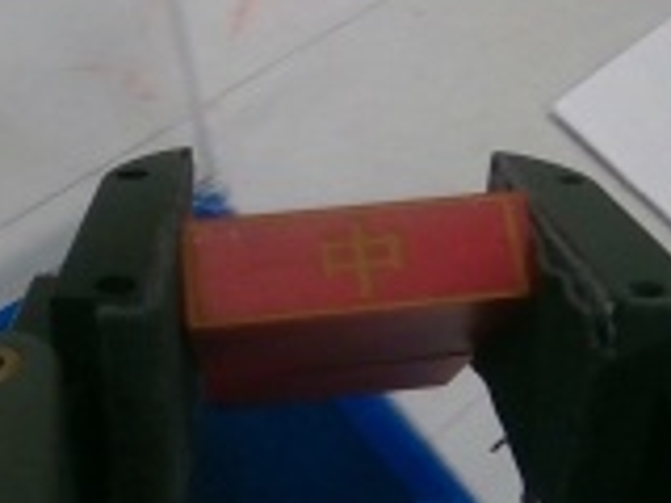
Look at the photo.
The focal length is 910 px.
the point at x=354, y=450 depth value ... 16.6 cm.
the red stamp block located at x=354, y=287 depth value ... 9.1 cm.
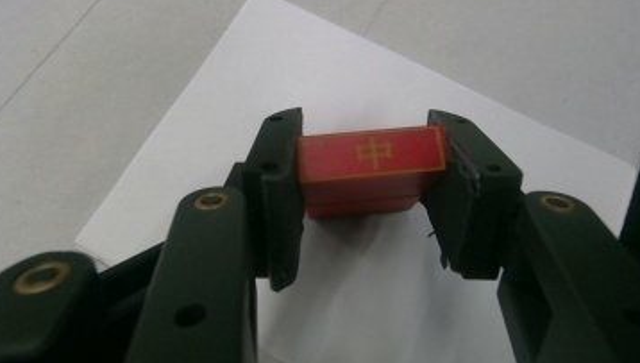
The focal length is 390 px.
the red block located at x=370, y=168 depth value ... 8.7 cm.
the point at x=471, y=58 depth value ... 14.1 cm.
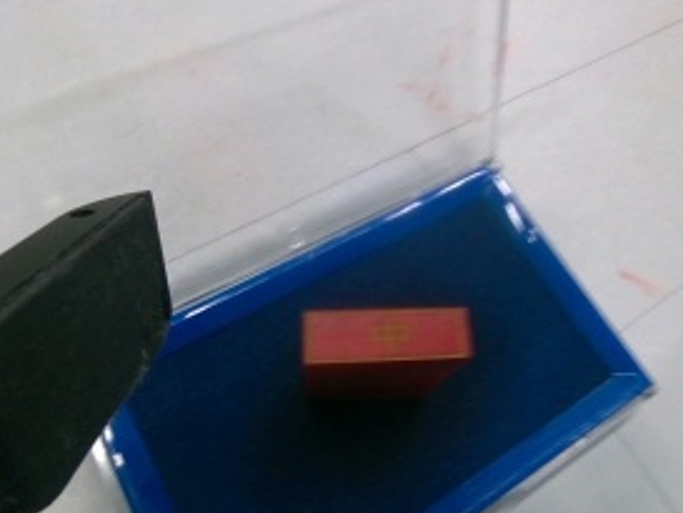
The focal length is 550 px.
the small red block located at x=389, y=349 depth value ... 10.2 cm.
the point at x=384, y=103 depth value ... 19.9 cm.
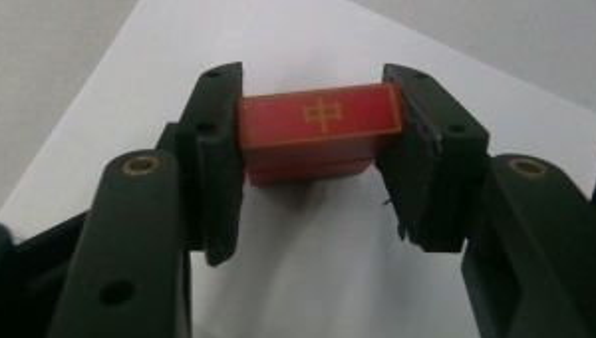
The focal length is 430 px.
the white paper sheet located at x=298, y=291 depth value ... 12.1 cm.
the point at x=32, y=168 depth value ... 12.1 cm.
